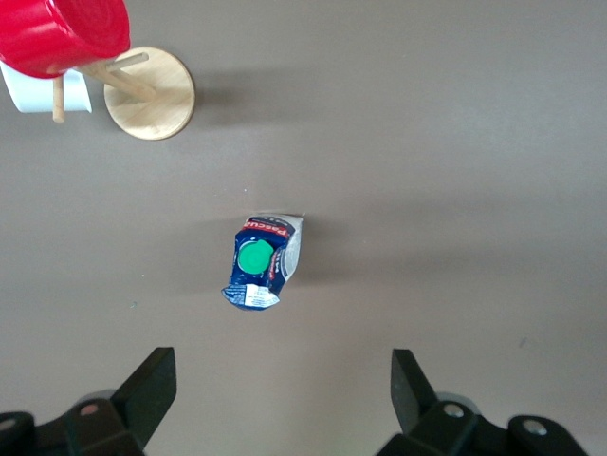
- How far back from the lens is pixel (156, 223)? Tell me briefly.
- Its depth is about 557 millimeters.
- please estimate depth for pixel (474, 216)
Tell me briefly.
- About 557 millimeters from the camera.
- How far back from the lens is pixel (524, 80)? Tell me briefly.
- Pixel (524, 80) sits about 523 millimeters away.
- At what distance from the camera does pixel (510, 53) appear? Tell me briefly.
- Pixel (510, 53) sits about 517 millimeters away.
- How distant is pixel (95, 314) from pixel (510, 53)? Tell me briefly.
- 738 millimeters
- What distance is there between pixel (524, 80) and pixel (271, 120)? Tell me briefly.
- It's about 367 millimeters.
